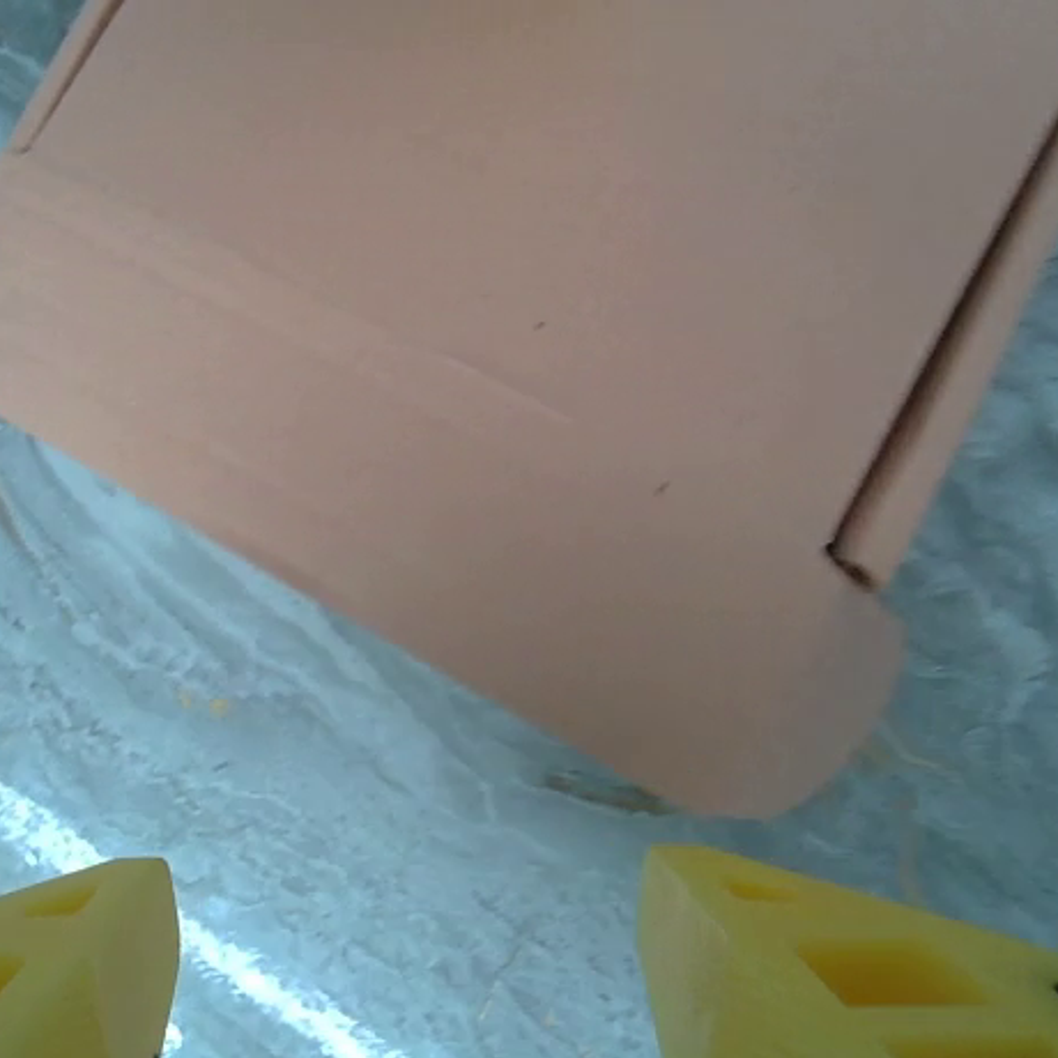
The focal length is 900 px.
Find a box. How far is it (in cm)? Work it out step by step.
Location: (509, 323)
Edge pixels: (59, 56), (965, 428)
Size in pixels = √((965 - 59)² + (428 - 56)²) = 979 px
Real size ≈ 15.1 cm
Depth = focal length · real size / size in pixels = 900 · 15.1 / 979 = 13.9 cm
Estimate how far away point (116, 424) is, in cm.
13.8
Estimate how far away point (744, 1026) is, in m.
0.068
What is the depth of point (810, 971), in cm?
6.6
